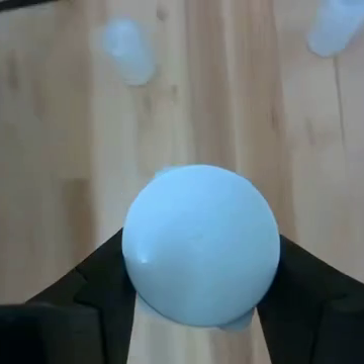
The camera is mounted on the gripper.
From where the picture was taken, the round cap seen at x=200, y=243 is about 8.1 cm away.
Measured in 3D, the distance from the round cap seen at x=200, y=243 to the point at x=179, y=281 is 1.1 cm.
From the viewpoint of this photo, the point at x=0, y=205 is 31.1 cm away.
